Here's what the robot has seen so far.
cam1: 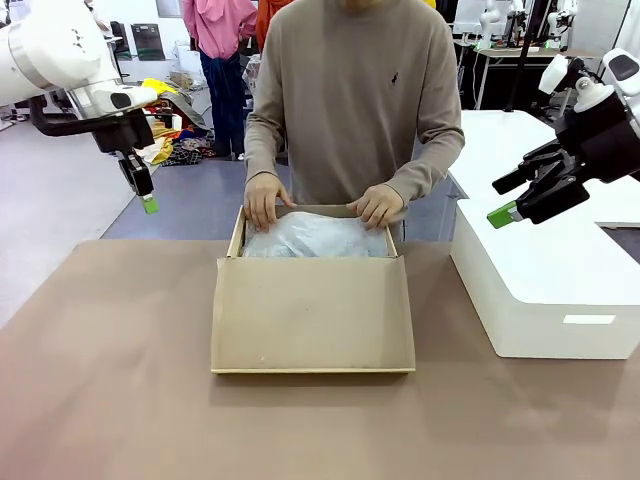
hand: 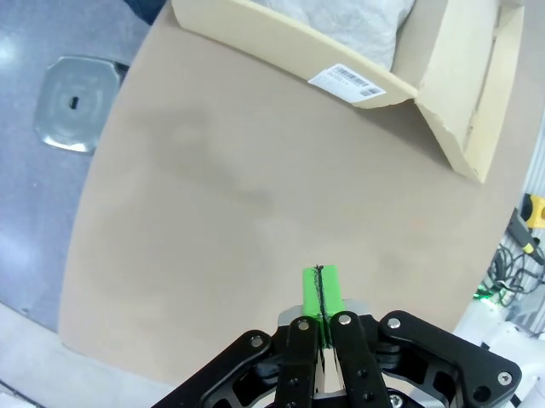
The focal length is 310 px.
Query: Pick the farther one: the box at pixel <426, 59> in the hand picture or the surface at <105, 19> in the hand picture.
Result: the surface at <105, 19> in the hand picture
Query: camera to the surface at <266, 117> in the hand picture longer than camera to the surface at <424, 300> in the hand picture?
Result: no
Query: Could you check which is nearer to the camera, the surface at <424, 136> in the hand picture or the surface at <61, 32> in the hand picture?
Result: the surface at <424, 136> in the hand picture
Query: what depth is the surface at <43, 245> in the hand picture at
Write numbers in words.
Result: one thousand one hundred one millimetres
